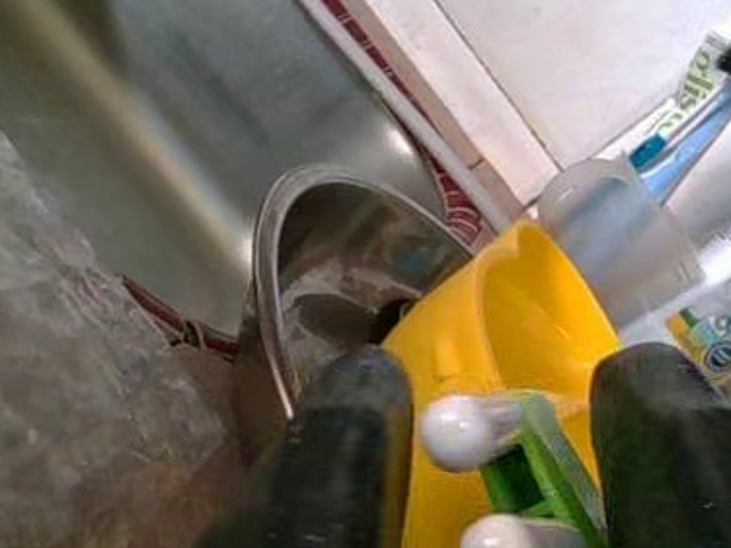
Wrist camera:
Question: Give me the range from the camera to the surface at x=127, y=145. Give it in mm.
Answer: 478

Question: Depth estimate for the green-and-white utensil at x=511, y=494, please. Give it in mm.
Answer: 109

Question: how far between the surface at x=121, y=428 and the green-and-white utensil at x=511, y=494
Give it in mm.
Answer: 58

